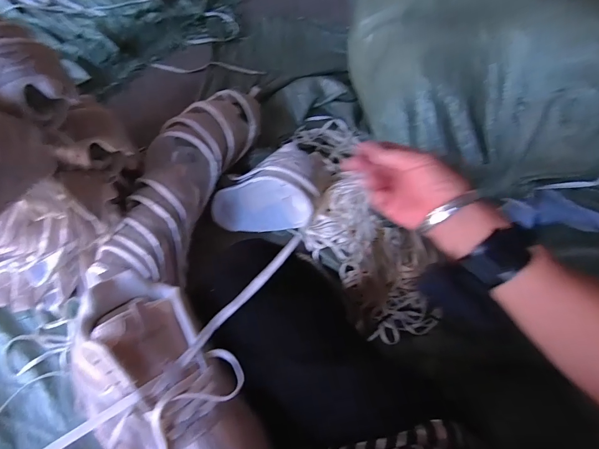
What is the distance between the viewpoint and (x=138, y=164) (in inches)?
27.70

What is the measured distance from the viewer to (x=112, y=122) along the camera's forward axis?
611 mm

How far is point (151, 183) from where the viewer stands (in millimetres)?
638

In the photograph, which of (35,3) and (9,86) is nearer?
(9,86)

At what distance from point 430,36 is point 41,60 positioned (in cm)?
57.8

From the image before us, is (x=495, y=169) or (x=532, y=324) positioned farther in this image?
(x=495, y=169)

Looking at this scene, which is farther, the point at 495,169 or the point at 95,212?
the point at 495,169

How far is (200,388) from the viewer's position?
0.306 meters

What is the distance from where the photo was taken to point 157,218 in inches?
24.39

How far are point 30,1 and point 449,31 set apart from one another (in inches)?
43.80

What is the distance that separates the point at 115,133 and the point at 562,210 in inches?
33.82

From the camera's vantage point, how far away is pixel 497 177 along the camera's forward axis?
2.013 feet

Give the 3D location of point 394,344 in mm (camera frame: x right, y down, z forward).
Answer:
(193, 249, 748)

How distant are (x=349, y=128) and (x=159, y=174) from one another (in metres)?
0.488

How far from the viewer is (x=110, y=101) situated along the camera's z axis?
886 mm

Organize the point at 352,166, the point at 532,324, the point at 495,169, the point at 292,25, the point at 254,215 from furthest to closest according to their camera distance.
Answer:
the point at 292,25 → the point at 254,215 → the point at 495,169 → the point at 352,166 → the point at 532,324

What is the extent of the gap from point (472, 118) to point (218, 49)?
691mm

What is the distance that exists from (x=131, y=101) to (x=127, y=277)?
0.725 m

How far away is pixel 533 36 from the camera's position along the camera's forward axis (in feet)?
1.833

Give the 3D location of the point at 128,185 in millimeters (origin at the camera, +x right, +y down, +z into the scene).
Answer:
(-350, -80, 678)

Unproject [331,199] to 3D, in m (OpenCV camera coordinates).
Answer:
(0.065, -0.055, 0.764)

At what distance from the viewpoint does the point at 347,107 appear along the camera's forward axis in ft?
2.967

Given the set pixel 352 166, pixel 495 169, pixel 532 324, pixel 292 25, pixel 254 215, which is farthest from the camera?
pixel 292 25
